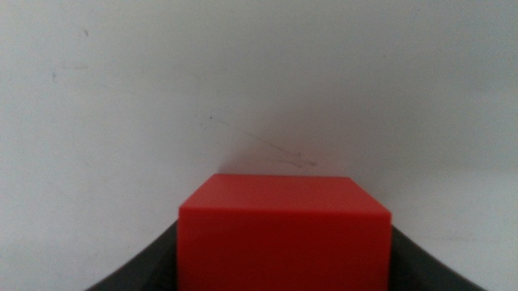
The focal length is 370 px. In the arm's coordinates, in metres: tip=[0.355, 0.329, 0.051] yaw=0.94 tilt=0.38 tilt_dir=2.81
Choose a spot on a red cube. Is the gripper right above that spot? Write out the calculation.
Red cube: pixel (284, 234)
Where the gripper would land: (279, 242)
Offset right in the picture ~ 0.002 m
Offset up in the picture ~ 0.009 m
Picture right, in the arm's axes = (cos(yaw), sin(yaw)) = (cos(0.94), sin(0.94)) = (0.590, 0.808)
Picture up, in the arm's axes = (-sin(yaw), cos(yaw)) = (-0.808, 0.590)
Move = offset right * picture right + offset up * picture up = 0.002 * (0.590, 0.808) + 0.009 * (-0.808, 0.590) = (-0.006, 0.007) m
New position = tip + move = (0.355, 0.329) + (-0.006, 0.007) = (0.349, 0.336) m
Length of the move = sqrt((-0.006)**2 + 0.007**2) = 0.009 m
Lined up (within 0.02 m)? 0.009 < 0.02, so yes
